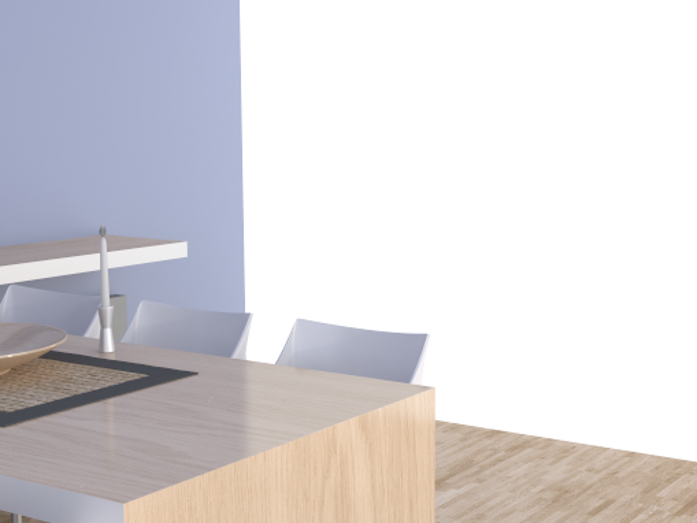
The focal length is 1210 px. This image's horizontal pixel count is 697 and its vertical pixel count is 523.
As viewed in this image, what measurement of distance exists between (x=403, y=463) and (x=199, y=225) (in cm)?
302

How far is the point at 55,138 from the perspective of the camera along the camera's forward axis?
4.92 metres

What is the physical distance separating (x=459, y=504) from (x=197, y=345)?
1.16 metres

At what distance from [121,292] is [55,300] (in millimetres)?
1222

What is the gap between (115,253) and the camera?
459 centimetres

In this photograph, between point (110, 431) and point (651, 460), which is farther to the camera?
point (651, 460)

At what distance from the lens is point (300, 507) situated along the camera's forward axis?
8.13 ft

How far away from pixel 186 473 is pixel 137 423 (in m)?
0.38

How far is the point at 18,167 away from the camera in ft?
15.7

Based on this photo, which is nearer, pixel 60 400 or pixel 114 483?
pixel 114 483

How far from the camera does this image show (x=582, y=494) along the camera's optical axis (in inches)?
169

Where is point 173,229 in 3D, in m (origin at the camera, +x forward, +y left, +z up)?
(5.49, 0.78, 0.14)

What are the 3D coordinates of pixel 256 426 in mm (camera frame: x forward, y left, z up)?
(2552, 190, -344)

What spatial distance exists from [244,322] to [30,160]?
1.70m

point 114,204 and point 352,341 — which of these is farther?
point 114,204

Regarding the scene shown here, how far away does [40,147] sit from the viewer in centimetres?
487

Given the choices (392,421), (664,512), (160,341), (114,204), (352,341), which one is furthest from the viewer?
(114,204)

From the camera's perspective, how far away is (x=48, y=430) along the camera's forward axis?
2.55m

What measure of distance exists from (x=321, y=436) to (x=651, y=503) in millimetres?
2070

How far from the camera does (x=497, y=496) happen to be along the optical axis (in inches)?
169

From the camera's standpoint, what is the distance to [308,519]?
8.22 feet

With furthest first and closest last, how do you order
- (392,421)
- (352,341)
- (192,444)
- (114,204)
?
1. (114,204)
2. (352,341)
3. (392,421)
4. (192,444)

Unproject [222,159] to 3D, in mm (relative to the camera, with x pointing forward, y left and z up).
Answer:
(5728, 581, 474)
